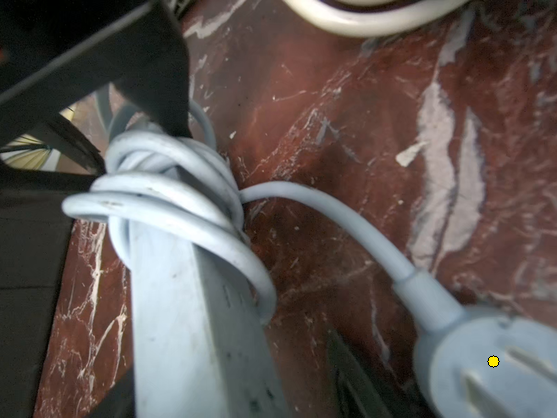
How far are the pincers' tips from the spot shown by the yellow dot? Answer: 7 centimeters
